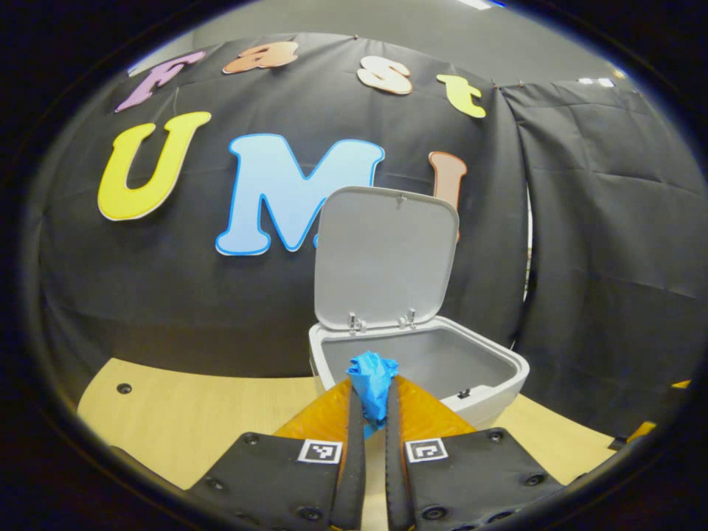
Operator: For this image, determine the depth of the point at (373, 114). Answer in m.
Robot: The point at (373, 114) sits about 0.564 m away.
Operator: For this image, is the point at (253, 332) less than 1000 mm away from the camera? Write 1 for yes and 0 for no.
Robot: 1
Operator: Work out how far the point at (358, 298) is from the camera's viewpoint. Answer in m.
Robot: It's about 0.314 m away.
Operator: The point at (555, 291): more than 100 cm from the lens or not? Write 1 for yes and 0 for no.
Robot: 0
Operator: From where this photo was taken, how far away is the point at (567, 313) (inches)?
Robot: Looks like 21.1 in.
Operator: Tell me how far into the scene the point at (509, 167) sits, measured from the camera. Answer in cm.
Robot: Looks like 74.7 cm.
